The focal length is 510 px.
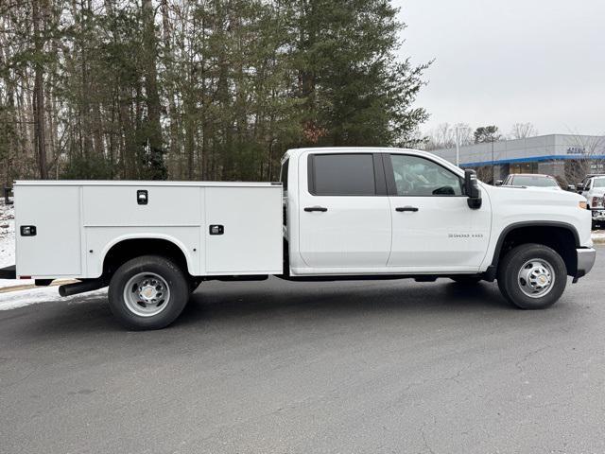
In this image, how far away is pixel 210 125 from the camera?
16.5 meters

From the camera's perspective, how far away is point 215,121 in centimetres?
1622

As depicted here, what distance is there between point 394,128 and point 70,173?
45.7ft

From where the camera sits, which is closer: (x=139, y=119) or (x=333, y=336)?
(x=333, y=336)

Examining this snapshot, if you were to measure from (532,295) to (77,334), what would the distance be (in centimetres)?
558

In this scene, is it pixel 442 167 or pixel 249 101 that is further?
pixel 249 101

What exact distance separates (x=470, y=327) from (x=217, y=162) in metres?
14.3

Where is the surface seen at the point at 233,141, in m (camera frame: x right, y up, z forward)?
(-2.46, 3.03, 18.11)

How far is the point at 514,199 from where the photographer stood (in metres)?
6.40

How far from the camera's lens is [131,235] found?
18.4 ft

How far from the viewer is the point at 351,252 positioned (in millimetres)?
6145

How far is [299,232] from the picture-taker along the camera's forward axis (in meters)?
6.07

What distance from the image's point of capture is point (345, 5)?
72.1 ft

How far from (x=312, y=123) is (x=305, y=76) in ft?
7.08

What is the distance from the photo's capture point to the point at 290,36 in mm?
20188

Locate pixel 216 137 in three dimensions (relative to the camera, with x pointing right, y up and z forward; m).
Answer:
(-2.94, 3.03, 17.36)

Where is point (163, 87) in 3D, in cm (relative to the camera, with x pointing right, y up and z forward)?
(-434, 434, 1592)

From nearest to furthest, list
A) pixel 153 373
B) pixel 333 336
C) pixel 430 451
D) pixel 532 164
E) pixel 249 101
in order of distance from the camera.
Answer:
pixel 430 451 → pixel 153 373 → pixel 333 336 → pixel 249 101 → pixel 532 164

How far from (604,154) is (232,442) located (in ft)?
140

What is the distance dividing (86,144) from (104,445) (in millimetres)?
17943

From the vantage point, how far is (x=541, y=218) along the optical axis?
6.40 meters

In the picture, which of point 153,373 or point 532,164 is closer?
point 153,373

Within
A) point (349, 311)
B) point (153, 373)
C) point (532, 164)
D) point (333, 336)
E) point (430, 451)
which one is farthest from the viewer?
point (532, 164)
